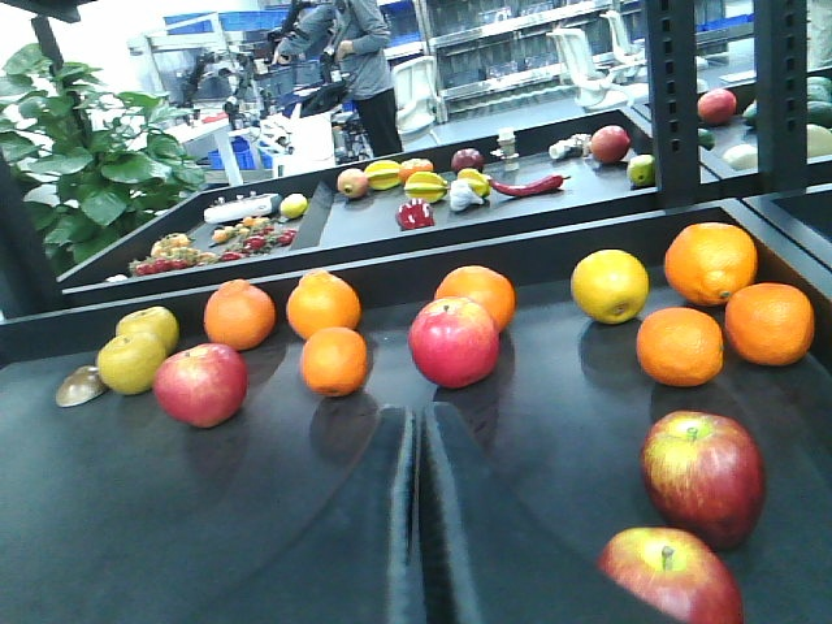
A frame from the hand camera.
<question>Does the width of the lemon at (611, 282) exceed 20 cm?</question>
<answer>No</answer>
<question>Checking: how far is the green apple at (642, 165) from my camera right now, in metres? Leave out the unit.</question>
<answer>1.186</answer>
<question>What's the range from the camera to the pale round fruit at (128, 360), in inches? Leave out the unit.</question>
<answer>32.2</answer>
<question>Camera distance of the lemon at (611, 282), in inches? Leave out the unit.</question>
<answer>27.7</answer>
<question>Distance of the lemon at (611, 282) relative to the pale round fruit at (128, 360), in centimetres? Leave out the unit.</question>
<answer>59.4</answer>
